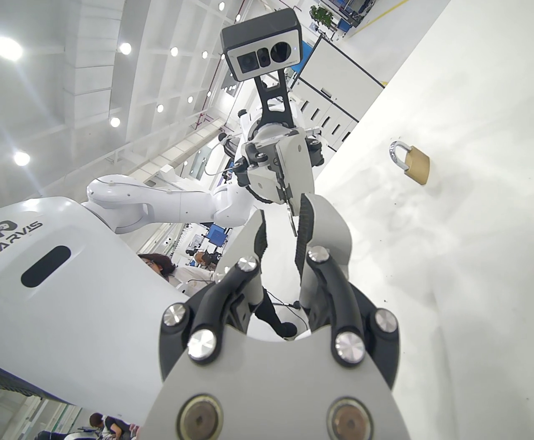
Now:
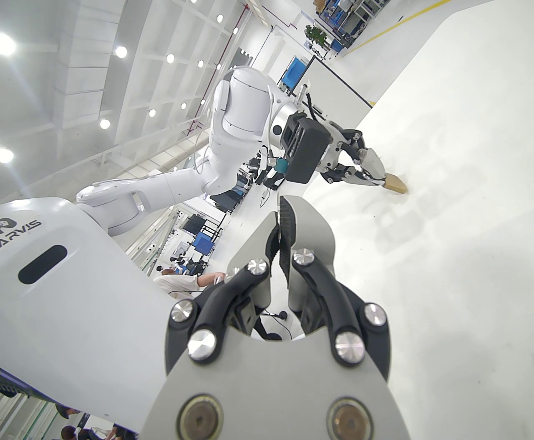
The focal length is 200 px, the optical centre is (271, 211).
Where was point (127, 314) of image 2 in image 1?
[135, 313]
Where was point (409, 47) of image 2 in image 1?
[422, 21]
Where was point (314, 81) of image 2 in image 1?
[323, 64]
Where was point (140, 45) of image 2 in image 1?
[144, 40]
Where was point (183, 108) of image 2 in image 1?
[190, 101]
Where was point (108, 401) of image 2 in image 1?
[120, 401]
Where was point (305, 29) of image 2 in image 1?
[310, 10]
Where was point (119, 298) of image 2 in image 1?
[127, 297]
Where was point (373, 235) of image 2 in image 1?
[395, 224]
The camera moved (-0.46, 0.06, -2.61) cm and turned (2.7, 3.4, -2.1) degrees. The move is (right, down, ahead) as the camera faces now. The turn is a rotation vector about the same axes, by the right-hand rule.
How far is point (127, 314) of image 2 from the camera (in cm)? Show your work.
Same point in image 1: (135, 313)
Lens distortion: too large to triangulate
Depth ~ 30.1 cm
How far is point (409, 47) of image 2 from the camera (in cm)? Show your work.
Same point in image 1: (422, 21)
Lens distortion: too large to triangulate
Depth ~ 233.8 cm
